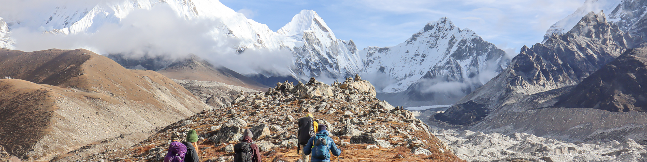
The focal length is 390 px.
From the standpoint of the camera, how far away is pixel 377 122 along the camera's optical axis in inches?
1401

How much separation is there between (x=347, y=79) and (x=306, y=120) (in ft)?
156

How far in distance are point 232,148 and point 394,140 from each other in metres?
11.1

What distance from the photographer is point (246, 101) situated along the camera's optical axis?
164 ft

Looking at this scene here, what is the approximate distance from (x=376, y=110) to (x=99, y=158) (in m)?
25.8

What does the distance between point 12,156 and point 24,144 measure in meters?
6.31

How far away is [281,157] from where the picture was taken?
21234mm

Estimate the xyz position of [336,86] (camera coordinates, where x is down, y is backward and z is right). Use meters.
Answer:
(0.89, -58.75, 1.98)

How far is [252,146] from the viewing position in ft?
50.1

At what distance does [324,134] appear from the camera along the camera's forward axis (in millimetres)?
15586

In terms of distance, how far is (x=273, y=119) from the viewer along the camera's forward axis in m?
35.2

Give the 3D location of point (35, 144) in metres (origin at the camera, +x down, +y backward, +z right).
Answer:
(12.09, -73.06, -54.52)

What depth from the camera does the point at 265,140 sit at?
26.9 metres

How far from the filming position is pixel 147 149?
28.8 m

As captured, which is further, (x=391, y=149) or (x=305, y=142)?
(x=391, y=149)

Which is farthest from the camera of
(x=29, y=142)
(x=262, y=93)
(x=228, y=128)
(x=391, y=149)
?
(x=29, y=142)

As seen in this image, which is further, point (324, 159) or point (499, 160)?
point (499, 160)

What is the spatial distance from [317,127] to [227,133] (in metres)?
11.6

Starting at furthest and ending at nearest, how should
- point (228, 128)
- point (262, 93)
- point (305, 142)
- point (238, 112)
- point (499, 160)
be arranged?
point (499, 160) > point (262, 93) > point (238, 112) > point (228, 128) > point (305, 142)

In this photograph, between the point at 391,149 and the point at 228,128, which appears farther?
the point at 228,128

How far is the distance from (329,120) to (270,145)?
1154cm

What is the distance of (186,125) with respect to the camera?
37875 mm

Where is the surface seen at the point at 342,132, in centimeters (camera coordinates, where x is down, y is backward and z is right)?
(380, -2828, 140)
